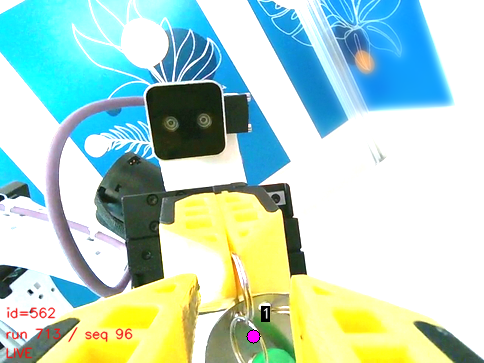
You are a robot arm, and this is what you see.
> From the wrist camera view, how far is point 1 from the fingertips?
1.5 cm
